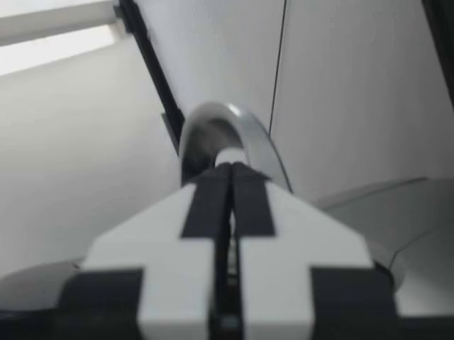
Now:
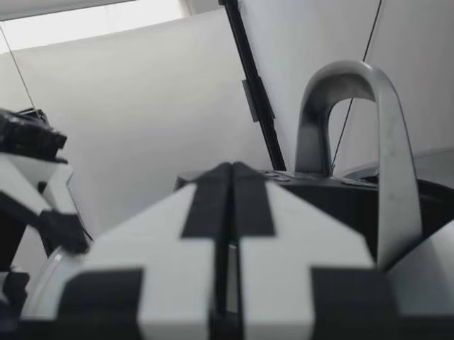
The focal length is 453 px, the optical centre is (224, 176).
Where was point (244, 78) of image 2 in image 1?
[163, 111]
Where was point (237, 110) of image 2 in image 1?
[159, 146]
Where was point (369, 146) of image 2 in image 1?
[294, 180]
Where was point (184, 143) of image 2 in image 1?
[102, 186]
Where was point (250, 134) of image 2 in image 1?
[175, 170]
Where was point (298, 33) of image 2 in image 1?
[210, 62]
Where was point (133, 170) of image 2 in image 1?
[46, 220]
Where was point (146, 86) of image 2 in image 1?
[54, 126]
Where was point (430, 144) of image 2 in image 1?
[354, 177]
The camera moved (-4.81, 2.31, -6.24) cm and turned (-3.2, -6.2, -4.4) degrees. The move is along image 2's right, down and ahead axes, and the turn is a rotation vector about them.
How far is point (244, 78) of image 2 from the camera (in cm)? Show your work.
Match in image 1: (163, 111)
Lens distortion: small
Without the rotation = (163, 111) rotated by (3.2, 6.2, 4.4) degrees = (218, 83)
Parallax in x = 218 − 244 = -26 px
Pixels from centre = 218 − 224 = -6 px
Depth = (focal length × move right − pixels from centre × move ahead) ÷ parallax = (453 × (-4.81) − (-6) × (-6.24)) ÷ (-26) = (-2178.93 − 37.44) ÷ (-26) = -2216.37 ÷ (-26) = 85.2 cm
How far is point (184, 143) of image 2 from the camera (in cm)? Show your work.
Match in image 1: (102, 186)
Lens distortion: small
Without the rotation = (102, 186) rotated by (3.2, 6.2, 4.4) degrees = (154, 153)
Parallax in x = 154 − 184 = -30 px
Pixels from centre = 154 − 224 = -70 px
Depth = (focal length × move right − pixels from centre × move ahead) ÷ parallax = (453 × (-4.81) − (-70) × (-6.24)) ÷ (-30) = (-2178.93 − 436.8) ÷ (-30) = -2615.73 ÷ (-30) = 87.2 cm
